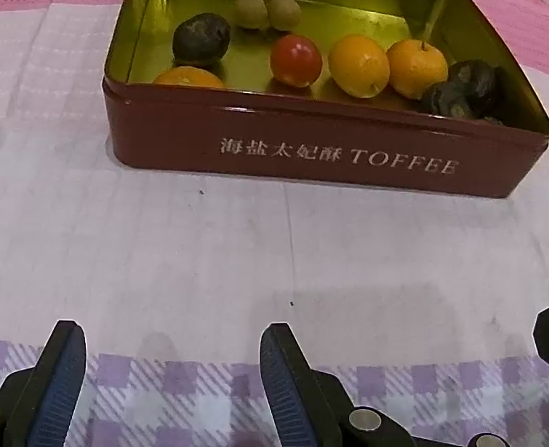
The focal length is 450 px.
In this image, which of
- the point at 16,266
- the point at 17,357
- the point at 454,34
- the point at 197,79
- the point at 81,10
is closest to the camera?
the point at 17,357

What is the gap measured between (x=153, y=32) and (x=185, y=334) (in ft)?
0.656

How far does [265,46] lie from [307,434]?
247mm

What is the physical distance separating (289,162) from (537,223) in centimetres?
15.7

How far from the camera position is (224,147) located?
0.197m

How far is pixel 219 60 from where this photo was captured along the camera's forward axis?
0.806 ft

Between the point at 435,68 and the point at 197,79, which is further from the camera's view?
the point at 435,68

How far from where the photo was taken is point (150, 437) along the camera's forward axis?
143 mm

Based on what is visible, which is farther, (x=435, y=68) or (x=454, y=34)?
(x=454, y=34)

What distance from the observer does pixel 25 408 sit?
0.235 feet

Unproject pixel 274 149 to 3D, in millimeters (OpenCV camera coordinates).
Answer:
(0, -33, 199)

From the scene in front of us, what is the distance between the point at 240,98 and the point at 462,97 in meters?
0.142

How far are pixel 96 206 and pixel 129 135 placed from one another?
3.6cm

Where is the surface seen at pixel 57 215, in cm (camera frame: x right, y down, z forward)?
(-9.6, -0.3, 18.3)

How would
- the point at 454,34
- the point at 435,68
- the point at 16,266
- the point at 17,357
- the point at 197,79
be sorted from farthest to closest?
the point at 454,34 > the point at 435,68 > the point at 197,79 > the point at 16,266 > the point at 17,357

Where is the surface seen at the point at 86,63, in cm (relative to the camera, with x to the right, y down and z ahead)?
(-11.0, -9.8, 24.1)

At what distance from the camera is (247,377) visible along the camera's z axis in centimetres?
16.3

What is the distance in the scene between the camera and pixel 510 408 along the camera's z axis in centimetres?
17.4

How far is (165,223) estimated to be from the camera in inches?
7.57

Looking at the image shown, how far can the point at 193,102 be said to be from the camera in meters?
0.175

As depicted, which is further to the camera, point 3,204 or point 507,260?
point 507,260

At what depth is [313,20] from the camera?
0.302 metres

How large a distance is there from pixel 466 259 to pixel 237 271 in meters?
0.117
